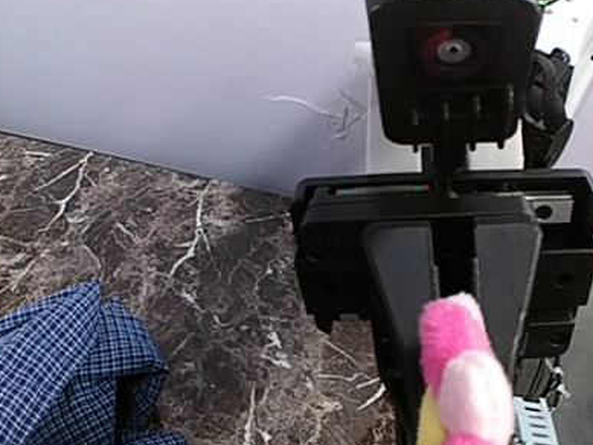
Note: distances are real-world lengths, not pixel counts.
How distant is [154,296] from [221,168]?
0.30 m

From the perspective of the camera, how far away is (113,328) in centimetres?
35.4

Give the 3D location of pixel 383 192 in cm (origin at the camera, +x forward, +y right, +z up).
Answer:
(16.4, 2.7, 1.0)

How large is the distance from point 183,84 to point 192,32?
0.239 ft

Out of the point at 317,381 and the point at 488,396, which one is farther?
the point at 317,381

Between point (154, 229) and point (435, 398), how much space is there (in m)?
0.50

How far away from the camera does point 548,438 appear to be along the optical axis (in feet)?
1.32

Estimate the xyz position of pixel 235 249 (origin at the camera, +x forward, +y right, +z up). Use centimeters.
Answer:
(55.9, -6.5, -2.8)

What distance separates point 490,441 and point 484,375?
0.035 ft

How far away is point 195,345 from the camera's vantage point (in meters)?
0.43

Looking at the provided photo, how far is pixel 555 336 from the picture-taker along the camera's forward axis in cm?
17.0

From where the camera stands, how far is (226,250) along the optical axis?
0.55 m

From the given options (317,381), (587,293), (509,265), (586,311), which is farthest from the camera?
(586,311)

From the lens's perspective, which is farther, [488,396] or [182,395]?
[182,395]

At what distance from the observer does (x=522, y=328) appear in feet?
0.40

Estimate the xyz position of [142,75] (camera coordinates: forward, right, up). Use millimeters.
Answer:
(684, -214, 203)

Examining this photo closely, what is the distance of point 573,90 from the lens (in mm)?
399

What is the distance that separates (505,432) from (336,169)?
0.65 meters

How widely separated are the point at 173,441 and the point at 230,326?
0.17 m

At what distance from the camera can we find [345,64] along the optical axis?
0.64 m

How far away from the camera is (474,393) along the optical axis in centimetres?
7.6

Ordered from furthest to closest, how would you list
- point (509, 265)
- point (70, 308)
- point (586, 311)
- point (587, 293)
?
point (586, 311) → point (70, 308) → point (587, 293) → point (509, 265)

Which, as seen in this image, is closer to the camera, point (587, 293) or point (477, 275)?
point (477, 275)
